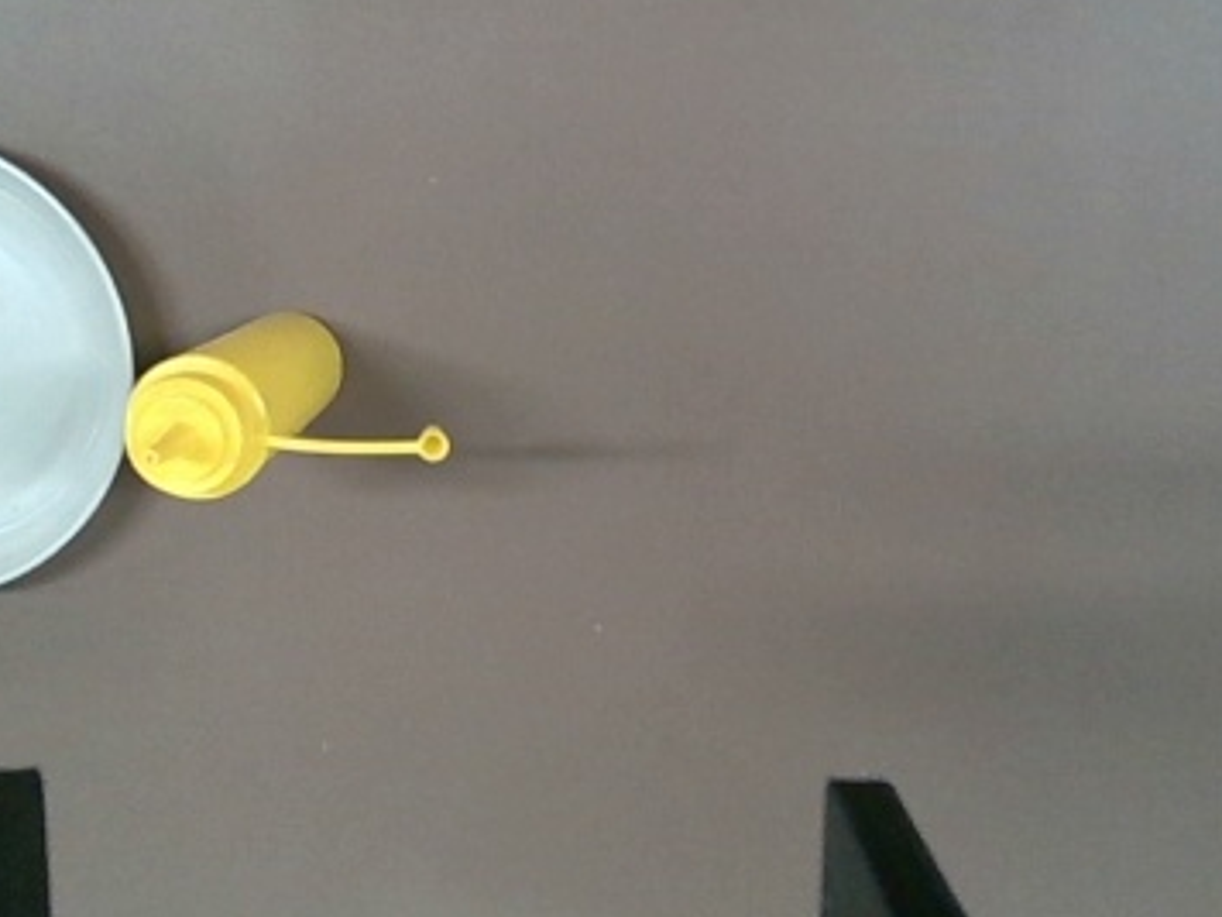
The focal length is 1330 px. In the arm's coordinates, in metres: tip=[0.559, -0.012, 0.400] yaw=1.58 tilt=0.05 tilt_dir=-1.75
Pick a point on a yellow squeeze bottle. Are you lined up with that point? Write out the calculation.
Yellow squeeze bottle: pixel (231, 403)
Going straight down, the gripper lands at: (544, 364)
Error right in the picture: about -0.097 m
Error up in the picture: about 0.007 m, after correcting for the viewing angle (in raw pixels, the point is below the landing spot)
Picture right, in the arm's axes = (cos(yaw), sin(yaw)) = (cos(1.58), sin(1.58)) = (-0.009, 1.000)
Picture up, in the arm's axes = (-sin(yaw), cos(yaw)) = (-1.000, -0.009)
Move = error right * picture right + error up * picture up = -0.097 * (-0.009, 1.000) + 0.007 * (-1.000, -0.009) = (-0.006, -0.097) m
Target = tip + move = (0.559, -0.012) + (-0.006, -0.097) = (0.553, -0.109) m
Distance to move = sqrt((-0.006)^2 + (-0.097)^2) = 0.097 m
Lined up (within 0.02 m)? 0.097 >= 0.02, so no
